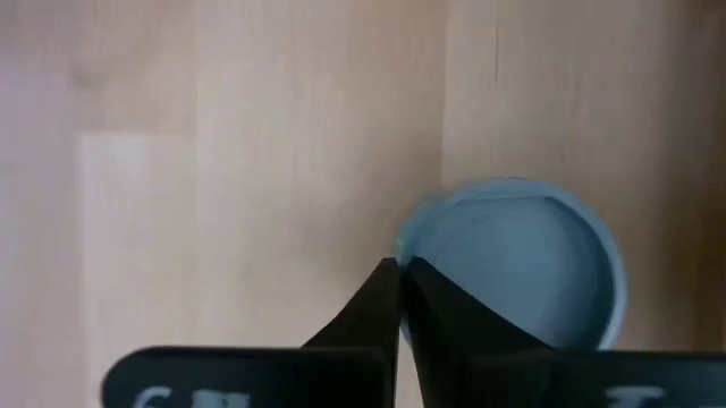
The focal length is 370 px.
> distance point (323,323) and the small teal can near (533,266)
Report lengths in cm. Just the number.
7.7
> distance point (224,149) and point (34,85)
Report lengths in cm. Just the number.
7.6
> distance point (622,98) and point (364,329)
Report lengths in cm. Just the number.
12.2
